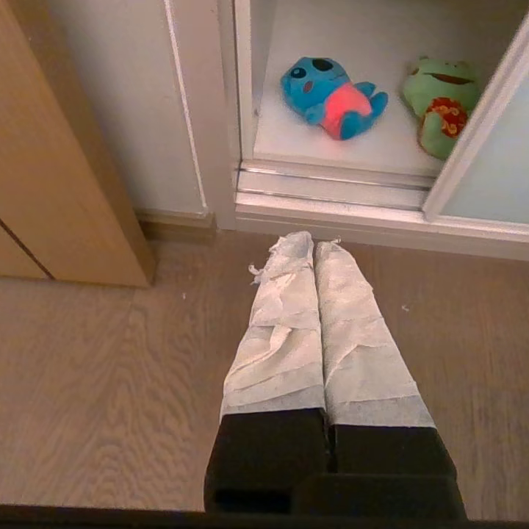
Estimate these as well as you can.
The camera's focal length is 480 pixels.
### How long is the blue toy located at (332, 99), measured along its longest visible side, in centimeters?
16.8 cm

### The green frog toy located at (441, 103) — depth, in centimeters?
78.5 cm

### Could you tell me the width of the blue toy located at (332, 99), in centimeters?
10.4 cm

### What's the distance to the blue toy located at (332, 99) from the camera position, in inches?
30.7 in

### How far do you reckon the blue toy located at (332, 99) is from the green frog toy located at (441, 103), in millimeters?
181 mm

